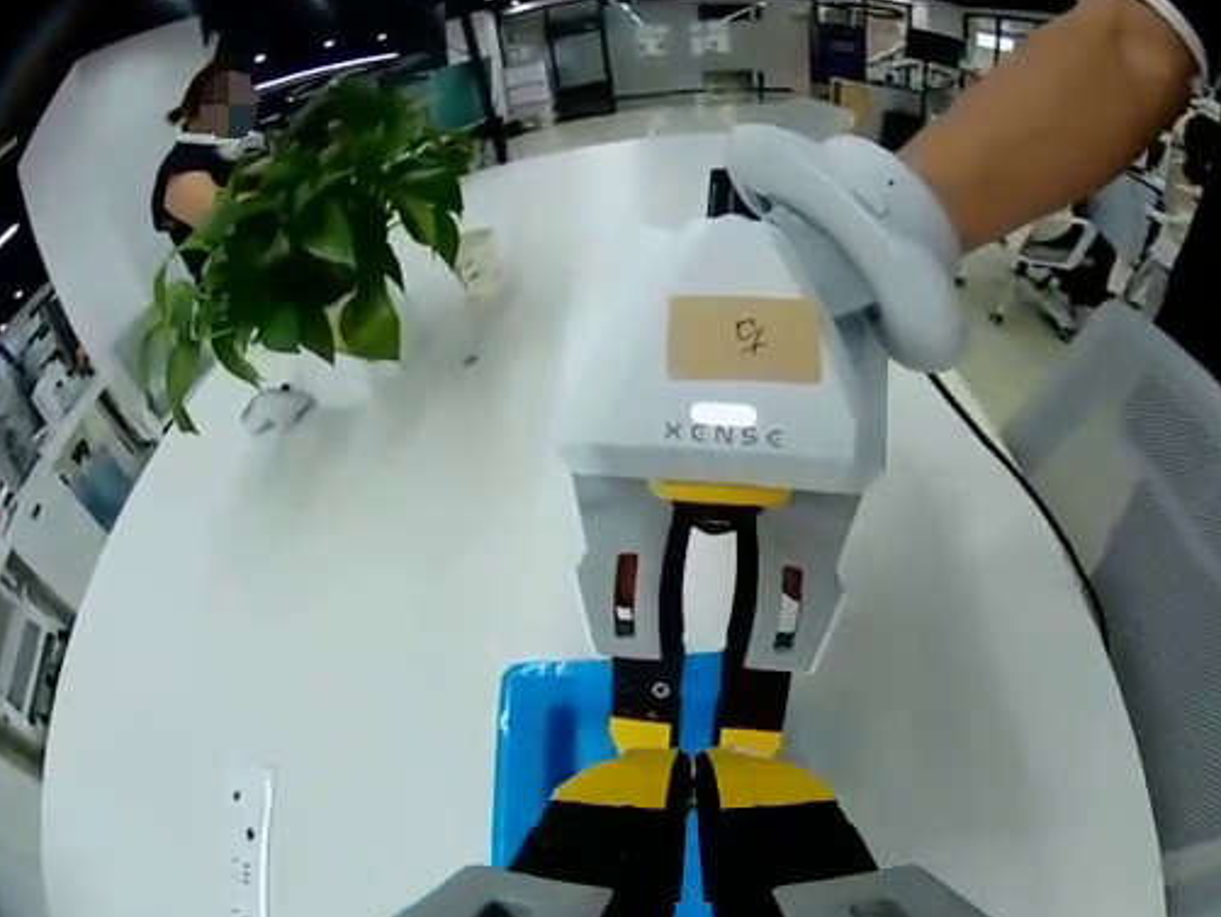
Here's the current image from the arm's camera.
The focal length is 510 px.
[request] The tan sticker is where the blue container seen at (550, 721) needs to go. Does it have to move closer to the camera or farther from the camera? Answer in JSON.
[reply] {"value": "closer"}
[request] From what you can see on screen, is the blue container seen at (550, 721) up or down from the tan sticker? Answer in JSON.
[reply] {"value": "down"}
